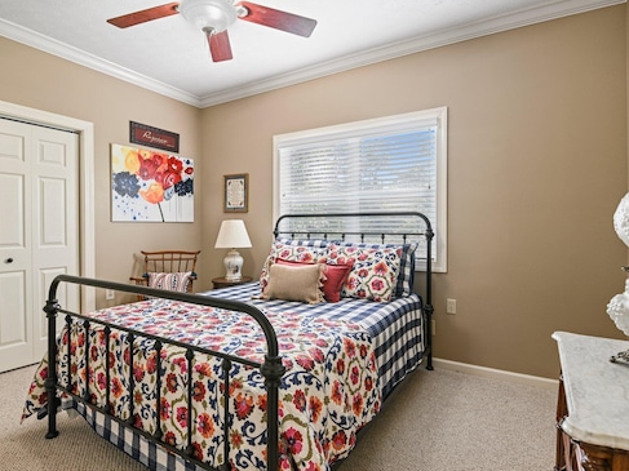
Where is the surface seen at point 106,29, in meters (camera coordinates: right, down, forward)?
(-1.62, -1.61, 2.85)

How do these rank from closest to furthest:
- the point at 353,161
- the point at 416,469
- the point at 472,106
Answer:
the point at 416,469
the point at 472,106
the point at 353,161

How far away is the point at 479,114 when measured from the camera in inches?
111

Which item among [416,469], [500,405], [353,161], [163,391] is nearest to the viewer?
[163,391]

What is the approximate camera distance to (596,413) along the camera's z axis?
2.61ft

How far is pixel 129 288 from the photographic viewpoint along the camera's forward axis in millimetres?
1625

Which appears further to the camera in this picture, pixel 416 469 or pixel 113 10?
pixel 113 10

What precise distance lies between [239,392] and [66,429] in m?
1.50

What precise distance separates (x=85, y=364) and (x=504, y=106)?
3134mm

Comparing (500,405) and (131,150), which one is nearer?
(500,405)

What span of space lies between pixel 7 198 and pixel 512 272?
391 cm

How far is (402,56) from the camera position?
313 centimetres

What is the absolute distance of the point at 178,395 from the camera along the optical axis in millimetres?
1482

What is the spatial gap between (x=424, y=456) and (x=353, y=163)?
2.36 metres

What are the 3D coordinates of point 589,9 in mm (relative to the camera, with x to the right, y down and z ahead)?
(1841, -1516, 2476)

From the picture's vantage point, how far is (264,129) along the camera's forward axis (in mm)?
3940

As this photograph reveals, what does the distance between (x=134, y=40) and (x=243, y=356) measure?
288cm

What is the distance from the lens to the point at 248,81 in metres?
3.92

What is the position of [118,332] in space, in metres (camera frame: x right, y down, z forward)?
(-0.93, 0.45, 1.75)

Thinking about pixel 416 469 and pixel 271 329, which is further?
pixel 416 469

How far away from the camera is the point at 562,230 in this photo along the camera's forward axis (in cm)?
257

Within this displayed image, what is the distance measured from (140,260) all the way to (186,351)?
8.71 ft

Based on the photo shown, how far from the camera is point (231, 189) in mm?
4170
